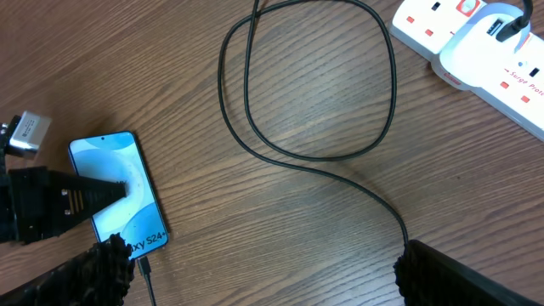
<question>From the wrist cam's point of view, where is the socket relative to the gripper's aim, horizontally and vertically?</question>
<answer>Right: 22.7 cm / up: 1.8 cm.</answer>
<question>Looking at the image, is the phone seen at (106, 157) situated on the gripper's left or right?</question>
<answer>Left.</answer>
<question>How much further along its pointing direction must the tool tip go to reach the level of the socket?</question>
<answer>18.9 cm.</answer>
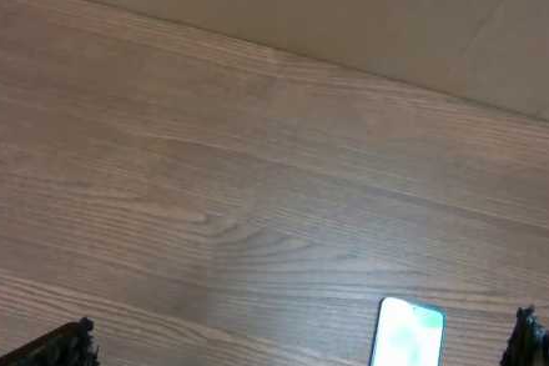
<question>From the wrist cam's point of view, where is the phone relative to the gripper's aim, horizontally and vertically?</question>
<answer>Right: 13.5 cm / down: 27.4 cm.</answer>
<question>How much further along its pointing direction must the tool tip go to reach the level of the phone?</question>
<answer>26.8 cm.</answer>
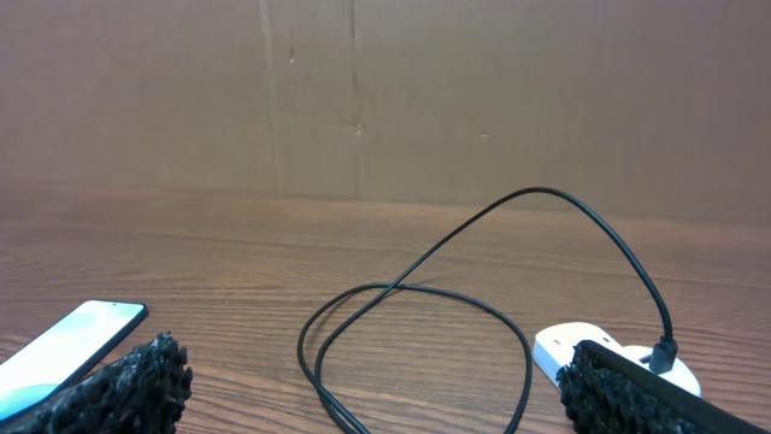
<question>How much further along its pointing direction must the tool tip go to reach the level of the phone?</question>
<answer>18.7 cm.</answer>
